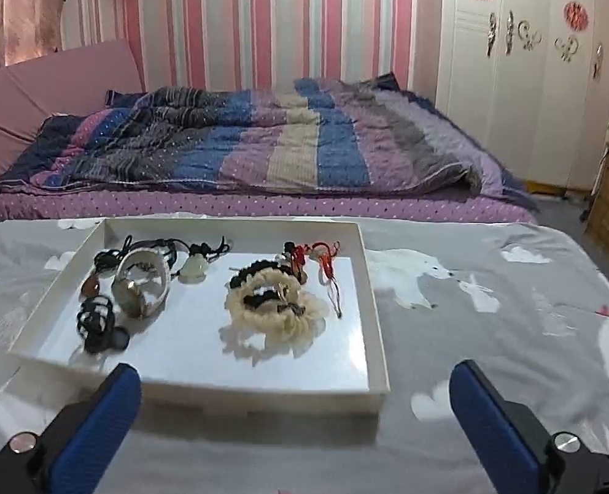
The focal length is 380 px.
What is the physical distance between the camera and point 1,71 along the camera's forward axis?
124.2cm

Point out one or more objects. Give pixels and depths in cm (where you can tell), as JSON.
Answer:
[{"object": "pale green stone", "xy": [193, 269], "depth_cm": 40.3}, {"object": "bed", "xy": [261, 144], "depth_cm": 141.9}, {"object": "red cord", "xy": [328, 268]}, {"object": "white-strapped watch", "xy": [142, 282]}, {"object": "white wardrobe", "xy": [525, 29], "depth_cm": 184.7}, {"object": "cream scrunchie", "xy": [276, 312], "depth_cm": 34.1}]

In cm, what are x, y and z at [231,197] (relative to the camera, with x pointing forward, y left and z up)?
(115.7, 22.8, 15.4)

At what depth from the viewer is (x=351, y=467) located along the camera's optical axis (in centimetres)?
23.4

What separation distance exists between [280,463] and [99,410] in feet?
0.637

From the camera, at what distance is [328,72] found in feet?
8.786

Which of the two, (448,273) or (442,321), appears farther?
(448,273)

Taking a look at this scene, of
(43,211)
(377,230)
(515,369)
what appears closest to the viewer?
(515,369)

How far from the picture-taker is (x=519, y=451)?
67 millimetres

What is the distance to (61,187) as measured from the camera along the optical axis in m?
1.200

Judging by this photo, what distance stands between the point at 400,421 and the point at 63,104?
228.4 cm

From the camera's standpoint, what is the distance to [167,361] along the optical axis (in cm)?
30.7

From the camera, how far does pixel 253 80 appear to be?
8.928 feet

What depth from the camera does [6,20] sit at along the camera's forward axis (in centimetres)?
119.6

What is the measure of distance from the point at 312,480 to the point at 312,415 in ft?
0.183

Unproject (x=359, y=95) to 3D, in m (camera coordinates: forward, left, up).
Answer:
(2.186, -0.342, 0.931)

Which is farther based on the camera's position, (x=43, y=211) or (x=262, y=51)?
(x=262, y=51)

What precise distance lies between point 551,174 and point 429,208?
2.001 metres
